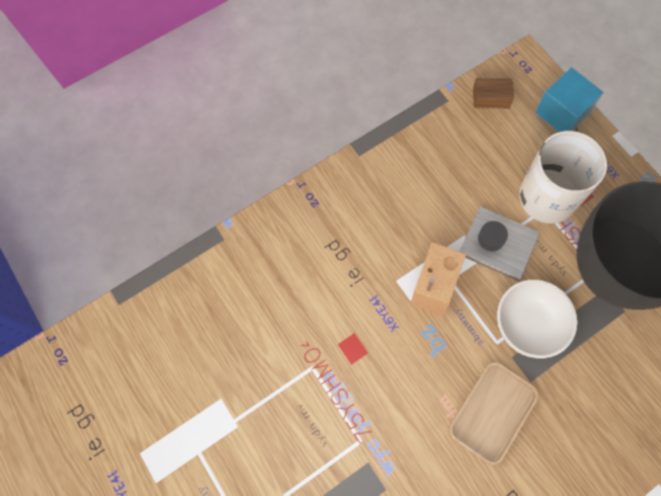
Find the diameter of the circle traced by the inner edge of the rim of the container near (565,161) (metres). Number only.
0.079
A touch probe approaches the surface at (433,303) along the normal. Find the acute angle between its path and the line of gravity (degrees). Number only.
89
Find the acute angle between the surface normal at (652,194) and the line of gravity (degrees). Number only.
88
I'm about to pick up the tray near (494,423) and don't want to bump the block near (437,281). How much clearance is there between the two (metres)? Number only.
0.083
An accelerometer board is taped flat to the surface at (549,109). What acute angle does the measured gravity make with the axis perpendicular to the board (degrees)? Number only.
90
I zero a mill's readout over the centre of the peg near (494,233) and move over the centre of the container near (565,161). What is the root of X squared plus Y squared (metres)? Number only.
0.108
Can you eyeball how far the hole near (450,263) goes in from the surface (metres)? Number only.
0.006
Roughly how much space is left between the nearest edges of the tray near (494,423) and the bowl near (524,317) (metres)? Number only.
0.025
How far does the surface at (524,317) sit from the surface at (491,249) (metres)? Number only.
0.098
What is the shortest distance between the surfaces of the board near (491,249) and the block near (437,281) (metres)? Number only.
0.020
